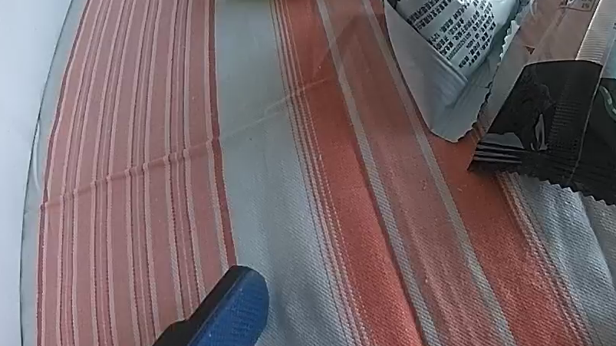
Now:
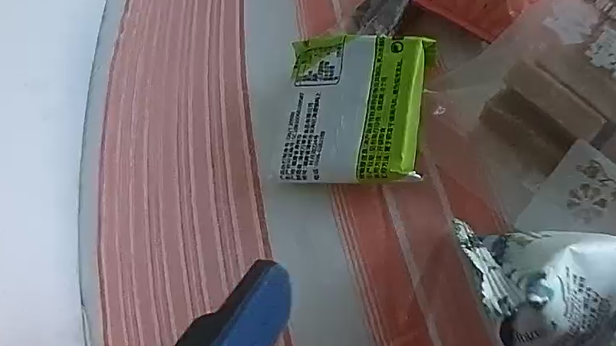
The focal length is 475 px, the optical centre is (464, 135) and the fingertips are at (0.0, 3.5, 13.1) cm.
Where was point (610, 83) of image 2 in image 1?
out of view
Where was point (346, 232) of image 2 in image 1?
[279, 20]
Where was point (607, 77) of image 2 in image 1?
out of view
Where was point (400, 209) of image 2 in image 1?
[326, 1]
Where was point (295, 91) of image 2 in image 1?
out of view
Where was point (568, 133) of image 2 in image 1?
out of view
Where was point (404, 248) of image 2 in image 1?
[325, 24]
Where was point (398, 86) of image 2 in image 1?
out of view
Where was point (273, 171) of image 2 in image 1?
out of view
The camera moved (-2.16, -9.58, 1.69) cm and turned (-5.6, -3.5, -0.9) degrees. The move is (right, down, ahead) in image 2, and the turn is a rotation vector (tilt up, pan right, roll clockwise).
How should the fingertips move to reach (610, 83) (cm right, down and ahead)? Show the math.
Match in image 1: out of view, so can't triangulate
Estimated depth ≈ 15.3 cm
Right of the camera ≈ 4.9 cm
Down from the camera ≈ -1.7 cm
From the fingertips = (right, down, depth) − fingertips = (4.9, -1.7, 15.3) − (0.0, 3.5, 13.1) = (4.9, -5.2, 2.2) cm
Between the fingers? no
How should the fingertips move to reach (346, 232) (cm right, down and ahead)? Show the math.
Match in image 1: (279, 20)
Lens distortion: large, but it has little effect on this depth
Without the rotation = (279, 20) rotated by (5.6, 3.5, 0.9) degrees = (309, -30)
Shift in y = -30 − 232 = -262 px
Pixels from centre = -30 − 135 = -165 px
Depth = (focal length × move down − pixels from centre × move ahead) ÷ shift = (475 × (-9.58) − (-165) × 1.69) ÷ (-262) = (-4550.5 − (-278.85)) ÷ (-262) = -4271.65 ÷ (-262) = 16.3 cm
Right of the camera ≈ -4.2 cm
Down from the camera ≈ 3.5 cm
From the fingertips = (right, down, depth) − fingertips = (-4.2, 3.5, 16.3) − (0.0, 3.5, 13.1) = (-4.2, 0.0, 3.2) cm
Between the fingers? no
